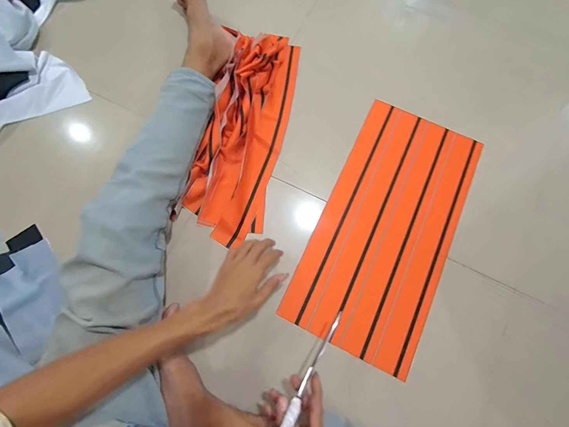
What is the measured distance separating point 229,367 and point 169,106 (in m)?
0.473

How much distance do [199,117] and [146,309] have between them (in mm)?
358

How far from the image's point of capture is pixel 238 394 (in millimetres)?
495

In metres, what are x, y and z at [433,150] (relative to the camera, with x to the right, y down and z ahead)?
(0.303, -0.131, 0.625)

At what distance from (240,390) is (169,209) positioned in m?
0.322

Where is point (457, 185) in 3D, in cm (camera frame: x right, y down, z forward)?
(34.3, -5.7, 61.5)

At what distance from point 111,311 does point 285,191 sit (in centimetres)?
35.3

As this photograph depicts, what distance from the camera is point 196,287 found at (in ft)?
1.862

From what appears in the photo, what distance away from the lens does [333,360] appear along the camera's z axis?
1.804 ft

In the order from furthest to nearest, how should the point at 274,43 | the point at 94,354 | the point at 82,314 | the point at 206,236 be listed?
the point at 274,43
the point at 206,236
the point at 82,314
the point at 94,354

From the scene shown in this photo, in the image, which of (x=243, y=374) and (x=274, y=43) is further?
(x=274, y=43)

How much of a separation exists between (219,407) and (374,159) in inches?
20.49

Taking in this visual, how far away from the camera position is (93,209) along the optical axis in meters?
0.430

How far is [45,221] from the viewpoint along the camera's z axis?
550mm

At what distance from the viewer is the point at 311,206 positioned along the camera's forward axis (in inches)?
23.30

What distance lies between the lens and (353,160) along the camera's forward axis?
2.018 ft

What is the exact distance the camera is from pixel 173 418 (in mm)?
431

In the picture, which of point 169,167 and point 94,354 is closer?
point 94,354

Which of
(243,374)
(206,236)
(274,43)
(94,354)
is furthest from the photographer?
(274,43)

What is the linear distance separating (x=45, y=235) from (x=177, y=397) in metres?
0.380

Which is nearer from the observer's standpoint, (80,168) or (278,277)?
(278,277)

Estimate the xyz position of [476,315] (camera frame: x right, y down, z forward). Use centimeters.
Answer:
(36.9, 19.5, 60.8)

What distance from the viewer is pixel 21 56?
0.583 m
